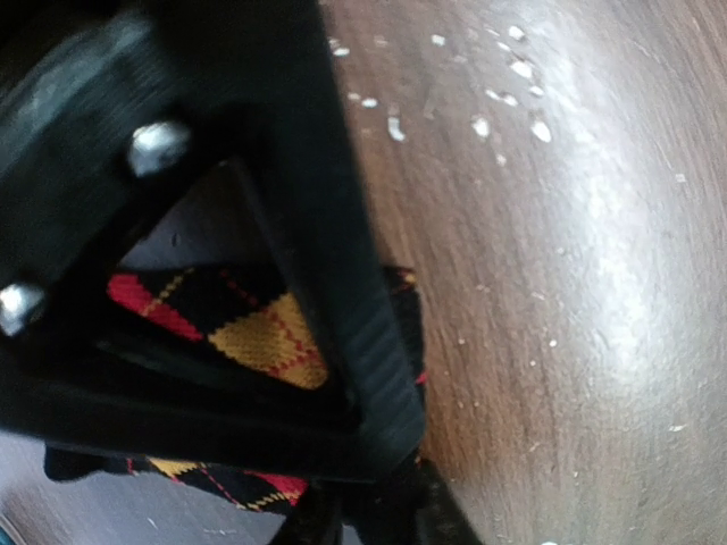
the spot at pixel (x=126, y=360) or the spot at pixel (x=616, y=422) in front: spot at pixel (x=126, y=360)
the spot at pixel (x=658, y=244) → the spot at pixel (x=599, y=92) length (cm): 4
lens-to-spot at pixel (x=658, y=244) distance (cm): 7
